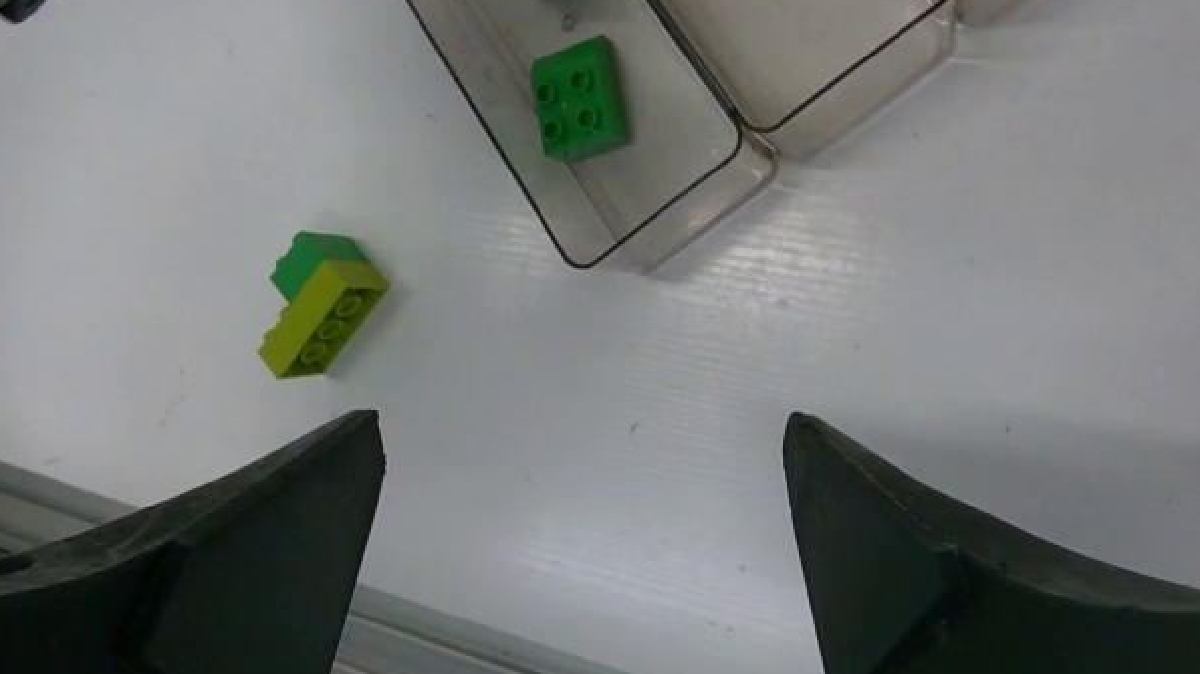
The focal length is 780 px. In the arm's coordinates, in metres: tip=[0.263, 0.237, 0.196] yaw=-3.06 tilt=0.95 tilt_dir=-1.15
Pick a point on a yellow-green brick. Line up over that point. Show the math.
Yellow-green brick: pixel (318, 324)
Going straight down, the gripper lands at: (789, 383)
Gap right in the image: about -0.211 m
Gap up in the image: about 0.024 m
Image right, in the arm's axes = (cos(yaw), sin(yaw)) = (cos(-3.06), sin(-3.06)) = (-0.997, -0.082)
Image up, in the arm's axes = (-sin(yaw), cos(yaw)) = (0.082, -0.997)
Move = gap right * image right + gap up * image up = -0.211 * (-0.997, -0.082) + 0.024 * (0.082, -0.997) = (0.212, -0.007) m
New position = tip + move = (0.263, 0.237) + (0.212, -0.007) = (0.475, 0.230) m
Distance to move = sqrt(0.212^2 + (-0.007)^2) = 0.212 m
Lined up before moving (within 0.02 m)? 0.212 >= 0.02, so no
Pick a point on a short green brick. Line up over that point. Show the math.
Short green brick: pixel (308, 250)
Going straight down, the gripper lands at: (789, 383)
Gap right in the image: about -0.217 m
Gap up in the image: about 0.059 m
Image right, in the arm's axes = (cos(yaw), sin(yaw)) = (cos(-3.06), sin(-3.06)) = (-0.997, -0.082)
Image up, in the arm's axes = (-sin(yaw), cos(yaw)) = (0.082, -0.997)
Move = gap right * image right + gap up * image up = -0.217 * (-0.997, -0.082) + 0.059 * (0.082, -0.997) = (0.221, -0.041) m
New position = tip + move = (0.263, 0.237) + (0.221, -0.041) = (0.484, 0.196) m
Distance to move = sqrt(0.221^2 + (-0.041)^2) = 0.225 m
Lined up before moving (within 0.02 m)? 0.225 >= 0.02, so no
